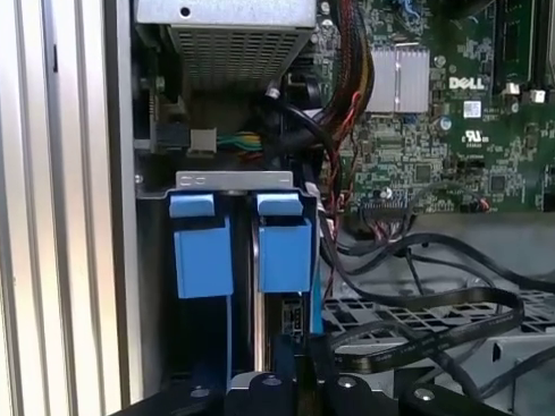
Operator: How far does the disk located at (285, 259) lie from the point of view of this shot?
Robot: 6.8 inches
Operator: Between the spot at pixel (498, 178) and the spot at pixel (107, 150), how far is it?
Robot: 11.1 inches
Operator: Give the depth of the spot at pixel (300, 223) relative to the camera.
Robot: 6.9 inches
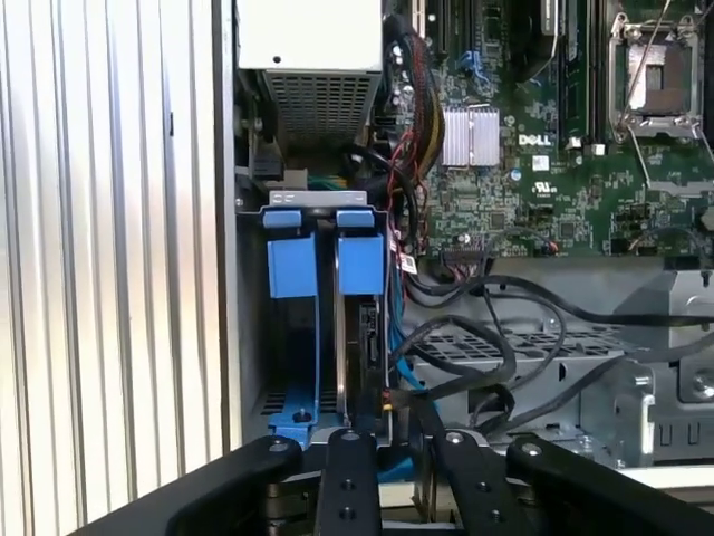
Operator: How far does the disk located at (366, 334) lie from the point of view of this shot?
Robot: 8.2 inches
Operator: Between the spot at pixel (582, 69) and the disk located at (366, 334), how far is it?
Robot: 10.6 inches
Operator: Give the depth of the spot at pixel (582, 69) relative to the camera.
Robot: 12.7 inches
